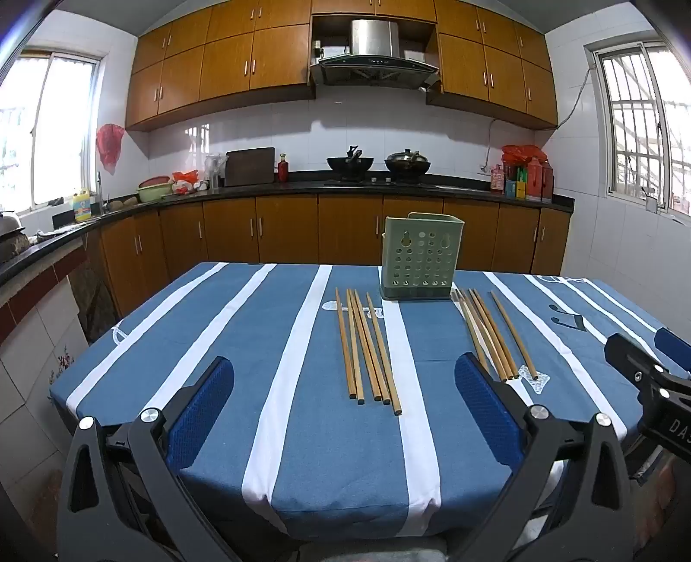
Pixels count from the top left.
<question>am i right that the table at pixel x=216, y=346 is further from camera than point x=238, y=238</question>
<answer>no</answer>
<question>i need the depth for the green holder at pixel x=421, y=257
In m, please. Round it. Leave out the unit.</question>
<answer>0.4</answer>
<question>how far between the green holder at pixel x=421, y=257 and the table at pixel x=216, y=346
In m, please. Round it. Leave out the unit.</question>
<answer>0.3</answer>
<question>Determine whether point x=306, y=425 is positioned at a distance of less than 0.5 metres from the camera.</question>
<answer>yes</answer>
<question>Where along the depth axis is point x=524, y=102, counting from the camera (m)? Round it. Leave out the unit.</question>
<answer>1.4</answer>
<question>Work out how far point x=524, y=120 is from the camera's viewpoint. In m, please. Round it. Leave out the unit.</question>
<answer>1.6</answer>
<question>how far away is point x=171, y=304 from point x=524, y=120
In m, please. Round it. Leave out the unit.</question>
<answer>2.6</answer>
